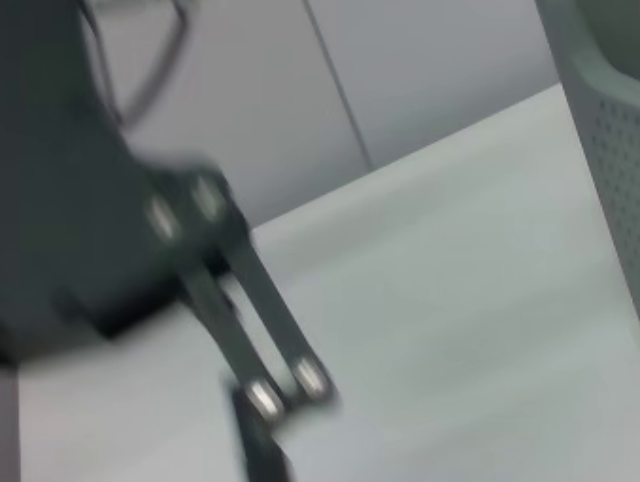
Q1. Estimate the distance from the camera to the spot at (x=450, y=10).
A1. Somewhere near 90.2 centimetres.

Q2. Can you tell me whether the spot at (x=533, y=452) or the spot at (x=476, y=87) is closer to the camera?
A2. The spot at (x=533, y=452) is nearer.

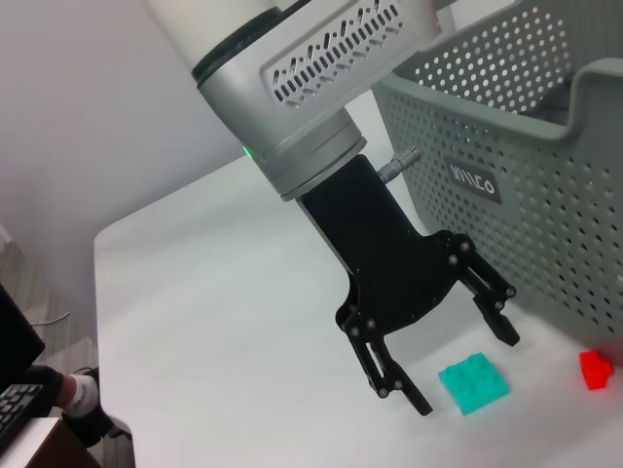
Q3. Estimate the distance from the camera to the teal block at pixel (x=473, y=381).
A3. Somewhere near 36.4 centimetres.

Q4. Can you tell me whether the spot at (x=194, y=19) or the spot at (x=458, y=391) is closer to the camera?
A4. The spot at (x=194, y=19) is nearer.

